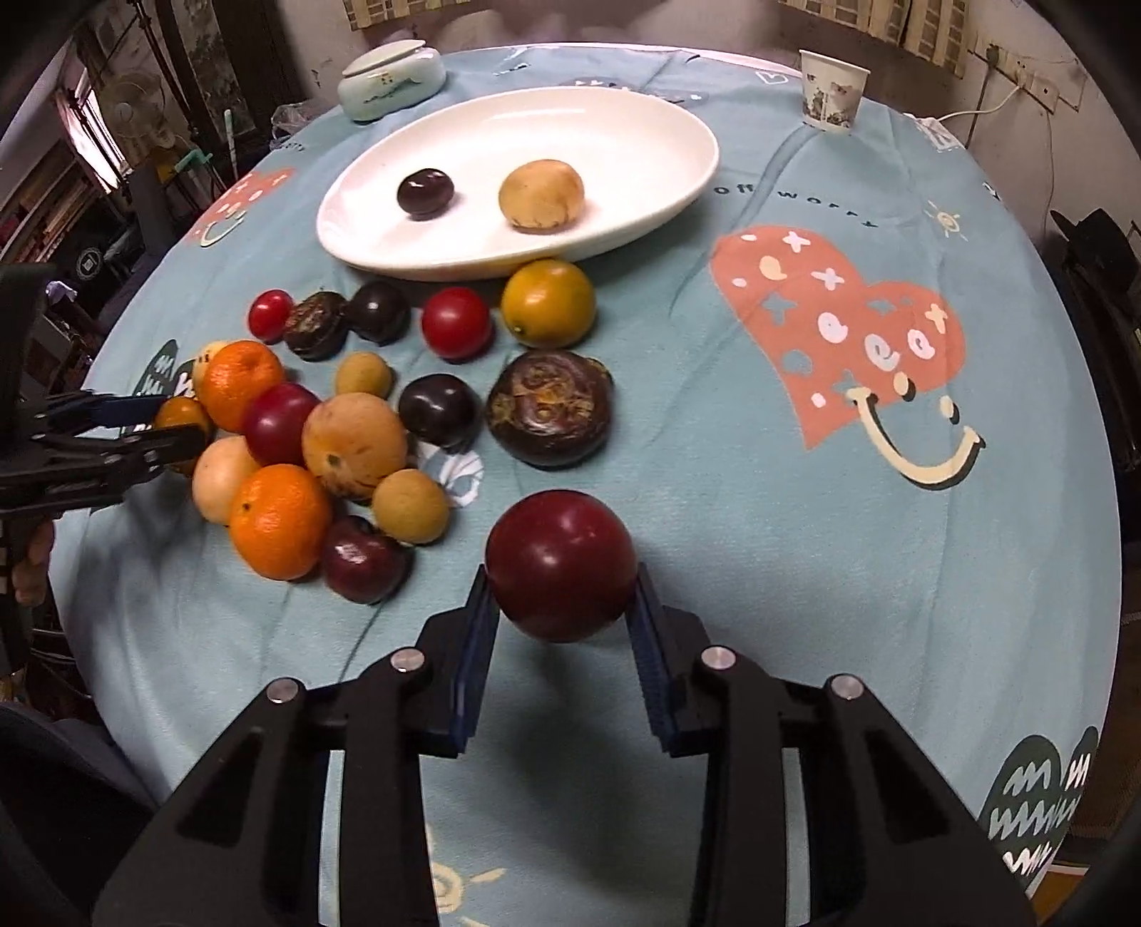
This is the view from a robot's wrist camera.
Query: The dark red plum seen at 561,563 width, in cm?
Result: Approximately 3.6 centimeters.
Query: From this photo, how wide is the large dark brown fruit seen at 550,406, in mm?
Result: Maybe 45 millimeters.
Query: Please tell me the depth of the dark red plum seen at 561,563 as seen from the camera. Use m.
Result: 0.097 meters.
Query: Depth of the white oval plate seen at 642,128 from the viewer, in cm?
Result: 24.1 centimeters from the camera.
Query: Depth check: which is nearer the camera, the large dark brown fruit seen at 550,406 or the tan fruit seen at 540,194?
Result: The nearer one is the large dark brown fruit.
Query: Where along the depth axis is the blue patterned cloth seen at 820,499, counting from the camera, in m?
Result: It's roughly 0.145 meters from the lens.
